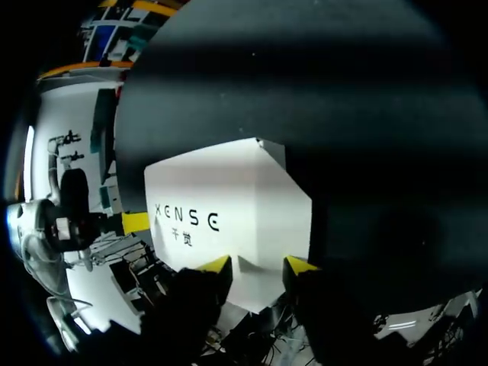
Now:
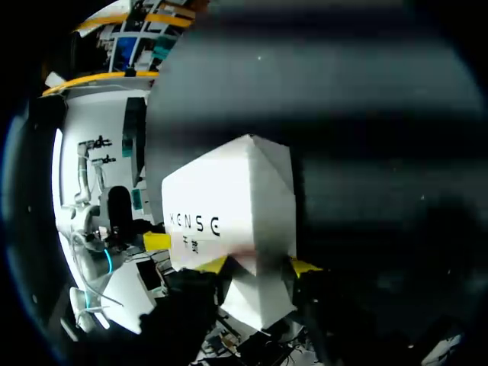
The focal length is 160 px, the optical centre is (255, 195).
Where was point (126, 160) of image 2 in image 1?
[94, 156]
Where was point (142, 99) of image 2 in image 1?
[113, 91]
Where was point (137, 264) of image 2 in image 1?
[110, 266]
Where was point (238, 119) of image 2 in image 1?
[229, 110]
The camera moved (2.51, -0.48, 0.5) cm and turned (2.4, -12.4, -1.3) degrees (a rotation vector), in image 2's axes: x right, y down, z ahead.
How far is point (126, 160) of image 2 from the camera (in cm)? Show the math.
In image 1: (94, 156)
Lens distortion: too large to triangulate
Estimated depth ≈ 216.6 cm
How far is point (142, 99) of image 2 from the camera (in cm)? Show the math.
In image 1: (113, 91)
Lens distortion: too large to triangulate
Estimated depth ≈ 95.3 cm
